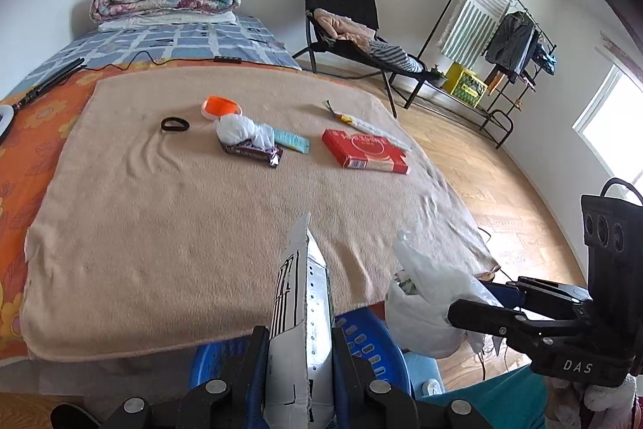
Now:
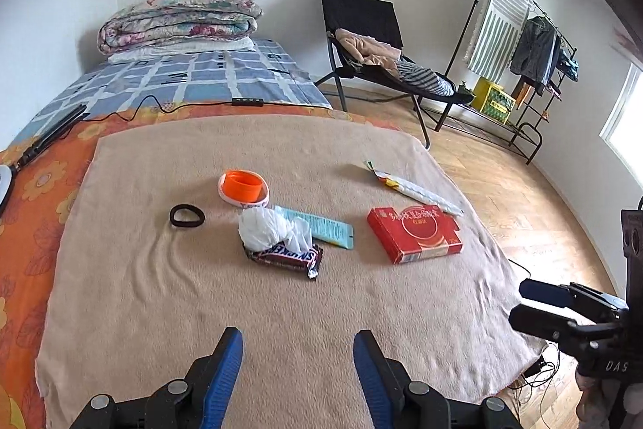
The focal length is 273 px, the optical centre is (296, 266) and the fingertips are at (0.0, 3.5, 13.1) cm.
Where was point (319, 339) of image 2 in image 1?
[277, 204]
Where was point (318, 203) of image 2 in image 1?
[281, 124]
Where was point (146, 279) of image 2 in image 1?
[138, 163]
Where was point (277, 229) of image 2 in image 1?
[247, 128]
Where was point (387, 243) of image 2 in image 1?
[337, 152]
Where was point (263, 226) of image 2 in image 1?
[237, 124]
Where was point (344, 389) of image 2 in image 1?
[297, 243]
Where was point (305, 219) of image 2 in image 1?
[270, 127]
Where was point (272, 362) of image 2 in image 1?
[237, 217]
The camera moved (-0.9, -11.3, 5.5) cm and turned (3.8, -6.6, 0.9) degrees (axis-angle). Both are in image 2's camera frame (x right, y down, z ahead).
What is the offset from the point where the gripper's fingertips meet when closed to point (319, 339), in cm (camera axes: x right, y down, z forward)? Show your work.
Same point in image 1: (277, 204)
Lens distortion: small
Without the rotation = (277, 204) rotated by (-3.8, 6.6, -0.9) degrees = (308, 223)
Shift in y = 223 − 339 = -116 px
Pixels from centre = 223 − 266 = -43 px
Depth = (focal length × move down − pixels from centre × move ahead) ÷ shift = (273 × (-11.3) − (-43) × 5.5) ÷ (-116) = (-3084.9 − (-236.5)) ÷ (-116) = -2848.4 ÷ (-116) = 24.6 cm
Right of the camera ≈ 2.2 cm
Down from the camera ≈ 6.8 cm
Offset = (right, down, depth) − fingertips = (2.2, 6.8, 24.6) − (0.0, 3.5, 13.1) = (2.2, 3.3, 11.5) cm
Is that point where the fingertips would close? no
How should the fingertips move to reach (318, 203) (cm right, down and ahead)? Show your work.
Same point in image 1: (281, 124)
Lens distortion: too large to triangulate
Depth by eye ≈ 34.1 cm
Right of the camera = (x − centre x) × depth ÷ focal length = (318 − 296) × 34.1 ÷ 273 = 2.7 cm
Down from the camera = (y − centre y) × depth ÷ focal length = (203 − 266) × 34.1 ÷ 273 = -7.9 cm
Offset = (right, down, depth) − fingertips = (2.7, -7.9, 34.1) − (0.0, 3.5, 13.1) = (2.7, -11.4, 21.0) cm
Is that point where the fingertips would close? no
